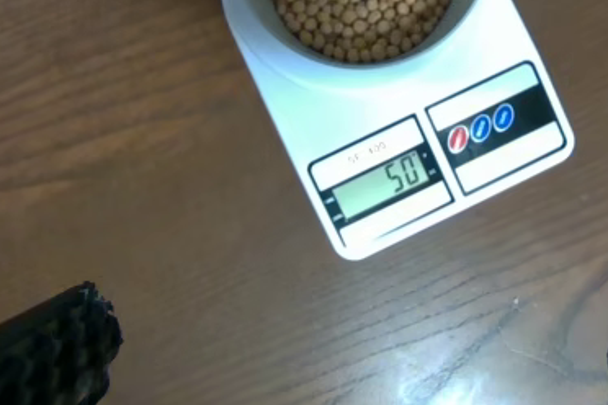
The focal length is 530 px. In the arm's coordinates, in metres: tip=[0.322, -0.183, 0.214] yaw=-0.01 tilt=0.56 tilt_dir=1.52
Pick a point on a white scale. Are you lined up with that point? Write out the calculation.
White scale: pixel (420, 131)
Spot straight below the gripper: (356, 236)
Error right in the image ~ 0.035 m
Error up in the image ~ 0.058 m
Image right, in the arm's axes = (cos(yaw), sin(yaw)) = (cos(-0.01), sin(-0.01)) = (1.000, -0.010)
Image up, in the arm's axes = (-sin(yaw), cos(yaw)) = (0.010, 1.000)
Move = error right * image right + error up * image up = 0.035 * (1.000, -0.010) + 0.058 * (0.010, 1.000) = (0.036, 0.058) m
Target = tip + move = (0.322, -0.183) + (0.036, 0.058) = (0.358, -0.125) m
Length of the move = sqrt(0.036**2 + 0.058**2) = 0.068 m
Lined up (within 0.02 m)? 0.068 >= 0.02, so no
